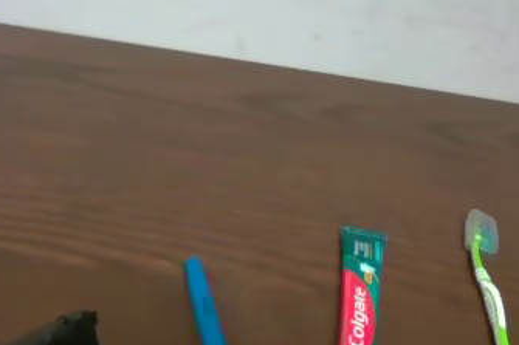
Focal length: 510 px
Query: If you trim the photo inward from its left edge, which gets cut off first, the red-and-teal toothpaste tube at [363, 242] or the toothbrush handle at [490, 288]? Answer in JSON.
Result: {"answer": "the red-and-teal toothpaste tube"}
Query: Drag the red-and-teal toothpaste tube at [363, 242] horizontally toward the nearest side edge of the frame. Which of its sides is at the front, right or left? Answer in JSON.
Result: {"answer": "right"}
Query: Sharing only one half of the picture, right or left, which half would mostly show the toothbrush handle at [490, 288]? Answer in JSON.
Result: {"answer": "right"}
